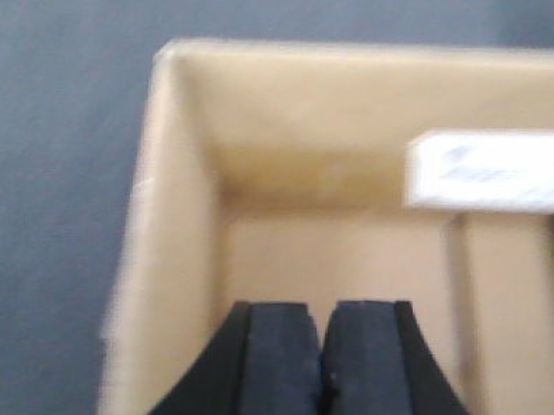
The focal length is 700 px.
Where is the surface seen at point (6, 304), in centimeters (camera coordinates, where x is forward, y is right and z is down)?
(35.8, -13.4, 4.7)

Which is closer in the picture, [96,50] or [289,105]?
[289,105]

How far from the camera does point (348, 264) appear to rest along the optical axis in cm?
34.7

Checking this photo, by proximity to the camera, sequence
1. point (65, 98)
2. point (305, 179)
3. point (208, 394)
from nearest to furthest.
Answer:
point (208, 394) < point (305, 179) < point (65, 98)

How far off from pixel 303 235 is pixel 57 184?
0.139m

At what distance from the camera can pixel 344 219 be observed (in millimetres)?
355

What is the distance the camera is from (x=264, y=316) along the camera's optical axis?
100 mm

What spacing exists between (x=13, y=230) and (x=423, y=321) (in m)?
0.215

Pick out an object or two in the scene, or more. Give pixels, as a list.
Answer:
- open-topped box (177,253)

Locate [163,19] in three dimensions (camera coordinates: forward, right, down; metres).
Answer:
(0.445, -0.073, -0.122)

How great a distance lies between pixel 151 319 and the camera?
8.63 inches

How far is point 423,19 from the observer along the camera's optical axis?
0.448m

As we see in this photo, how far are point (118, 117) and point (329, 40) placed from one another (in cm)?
14.1

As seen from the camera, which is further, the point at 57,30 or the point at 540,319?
the point at 57,30

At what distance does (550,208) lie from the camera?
325 millimetres

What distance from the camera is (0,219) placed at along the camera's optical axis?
37.8 centimetres

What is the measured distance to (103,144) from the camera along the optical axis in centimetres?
39.6
